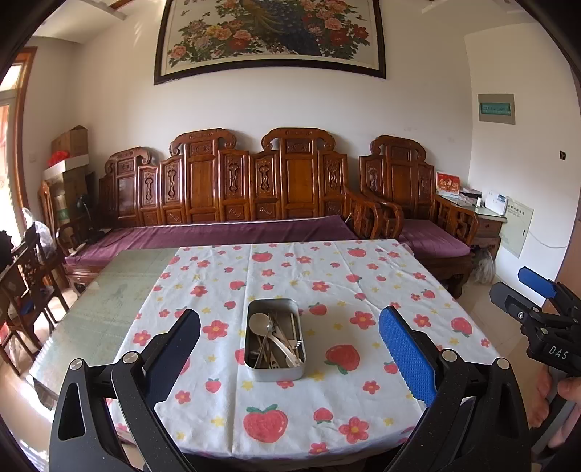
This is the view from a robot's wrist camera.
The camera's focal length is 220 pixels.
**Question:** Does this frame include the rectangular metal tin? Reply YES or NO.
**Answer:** YES

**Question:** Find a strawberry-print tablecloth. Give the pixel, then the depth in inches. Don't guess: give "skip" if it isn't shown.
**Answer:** (327, 276), 29.2 in

